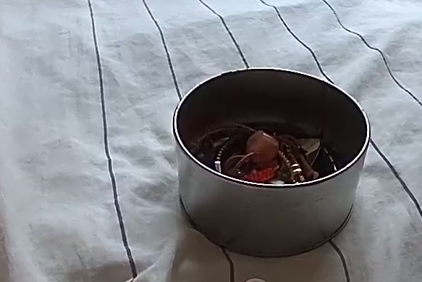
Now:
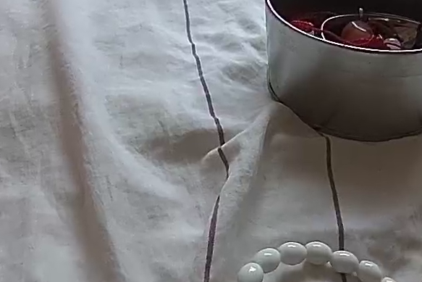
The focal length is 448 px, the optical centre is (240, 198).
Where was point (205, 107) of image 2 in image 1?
[118, 236]
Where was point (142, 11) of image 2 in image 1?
[61, 123]
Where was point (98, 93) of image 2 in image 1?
[21, 223]
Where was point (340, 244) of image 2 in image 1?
out of view
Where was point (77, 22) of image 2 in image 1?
[1, 137]
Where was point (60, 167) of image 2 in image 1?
out of view
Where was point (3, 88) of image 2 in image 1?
out of view
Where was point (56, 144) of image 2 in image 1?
out of view
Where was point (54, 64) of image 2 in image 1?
out of view
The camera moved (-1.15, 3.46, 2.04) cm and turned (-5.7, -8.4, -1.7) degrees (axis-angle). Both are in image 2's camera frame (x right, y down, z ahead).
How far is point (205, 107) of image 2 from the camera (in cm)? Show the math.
Same point in image 1: (118, 236)
Lens distortion: small
Corrected for the turn = (118, 236) rotated by (5.7, 8.4, 1.7) degrees = (186, 188)
Parallax in y = 188 − 107 = 81 px
Pixels from centre = 188 − 198 = -10 px
Depth = (focal length × move down − pixels from centre × move ahead) / parallax = (448 × 3.46 − (-10) × 2.04) / 81 = (1550.08 − (-20.4)) / 81 = 1570.48 / 81 = 19.4 cm
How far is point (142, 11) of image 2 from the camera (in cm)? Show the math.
Same point in image 1: (61, 123)
Lens distortion: too large to triangulate
Estimated depth ≈ 24.0 cm
